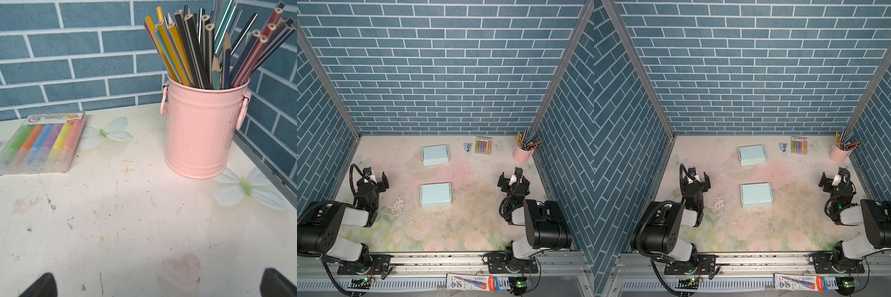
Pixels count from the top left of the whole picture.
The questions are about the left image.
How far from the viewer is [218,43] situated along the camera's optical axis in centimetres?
18.6

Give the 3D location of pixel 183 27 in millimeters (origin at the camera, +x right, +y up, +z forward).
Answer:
(30, 94, 180)

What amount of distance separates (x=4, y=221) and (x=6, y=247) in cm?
3.5

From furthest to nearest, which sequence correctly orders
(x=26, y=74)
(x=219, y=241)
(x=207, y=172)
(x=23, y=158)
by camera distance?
(x=26, y=74)
(x=23, y=158)
(x=207, y=172)
(x=219, y=241)

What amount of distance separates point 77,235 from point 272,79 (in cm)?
35.5

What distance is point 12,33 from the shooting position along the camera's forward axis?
0.38 meters

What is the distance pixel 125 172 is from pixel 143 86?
0.25 metres

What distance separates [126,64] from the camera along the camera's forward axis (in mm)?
452

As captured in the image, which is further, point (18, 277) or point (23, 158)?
point (23, 158)

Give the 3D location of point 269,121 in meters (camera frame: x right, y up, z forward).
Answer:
(0.208, 0.044, 0.357)

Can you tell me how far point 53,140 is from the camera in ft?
1.08

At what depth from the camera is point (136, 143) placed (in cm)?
35.2

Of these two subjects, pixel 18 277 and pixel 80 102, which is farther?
pixel 80 102

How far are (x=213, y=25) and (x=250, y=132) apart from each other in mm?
287

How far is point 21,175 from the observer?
29.5 cm

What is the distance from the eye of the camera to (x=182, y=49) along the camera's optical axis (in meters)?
0.20

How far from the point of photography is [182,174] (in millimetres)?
288
